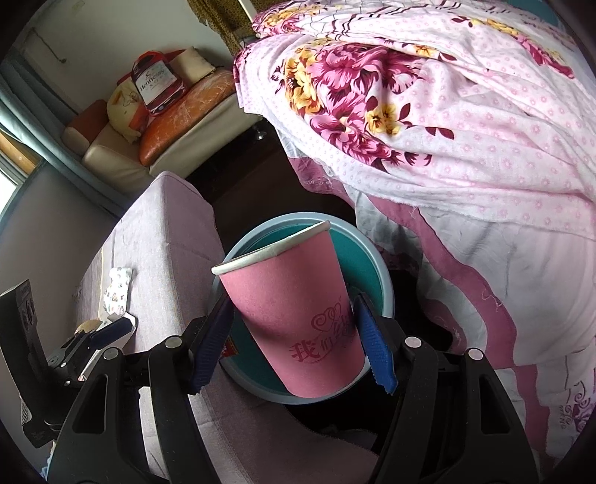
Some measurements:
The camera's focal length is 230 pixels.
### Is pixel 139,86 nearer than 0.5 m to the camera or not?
No.

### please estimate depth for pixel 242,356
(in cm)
27 cm.

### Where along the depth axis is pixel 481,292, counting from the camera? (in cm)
17 cm.

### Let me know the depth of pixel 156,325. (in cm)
25 cm.

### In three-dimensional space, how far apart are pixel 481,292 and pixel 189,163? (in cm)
121 cm.

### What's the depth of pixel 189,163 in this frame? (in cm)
103 cm.

